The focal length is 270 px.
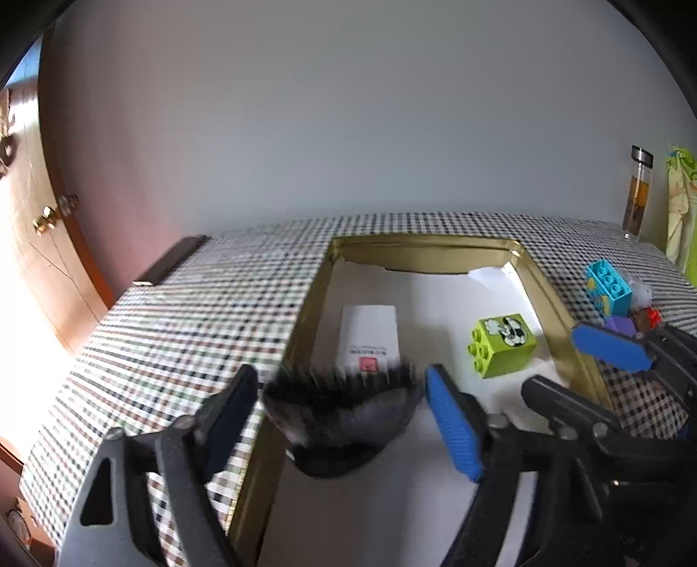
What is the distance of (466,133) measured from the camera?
33.9 centimetres

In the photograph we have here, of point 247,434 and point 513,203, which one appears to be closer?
point 247,434

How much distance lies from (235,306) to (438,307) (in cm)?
21.0

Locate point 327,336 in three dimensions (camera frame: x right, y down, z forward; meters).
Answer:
(-0.011, 0.030, 0.207)

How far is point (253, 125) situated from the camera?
0.367 metres

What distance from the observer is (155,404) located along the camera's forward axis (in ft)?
0.591

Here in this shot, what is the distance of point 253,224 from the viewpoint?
486 millimetres

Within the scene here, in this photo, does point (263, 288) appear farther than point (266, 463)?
Yes

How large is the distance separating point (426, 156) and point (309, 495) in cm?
45.7

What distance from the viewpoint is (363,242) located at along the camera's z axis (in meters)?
0.260

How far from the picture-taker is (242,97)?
33.4 cm

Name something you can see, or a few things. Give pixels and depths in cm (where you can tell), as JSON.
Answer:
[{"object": "white box", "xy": [370, 336], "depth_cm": 17.6}, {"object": "black hairbrush", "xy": [344, 406], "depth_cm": 8.8}, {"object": "gold tin tray", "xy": [540, 284], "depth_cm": 17.7}, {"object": "teal brick", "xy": [610, 288]}, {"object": "glass bottle", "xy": [638, 196]}]

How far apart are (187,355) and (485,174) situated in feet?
1.660

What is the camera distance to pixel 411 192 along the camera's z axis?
419mm

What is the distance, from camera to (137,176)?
0.422m

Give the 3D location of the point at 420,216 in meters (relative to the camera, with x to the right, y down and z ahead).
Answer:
(0.131, -0.134, 0.411)

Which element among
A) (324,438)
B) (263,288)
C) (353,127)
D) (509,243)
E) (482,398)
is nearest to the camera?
(324,438)

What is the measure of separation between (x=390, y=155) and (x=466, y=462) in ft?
1.409
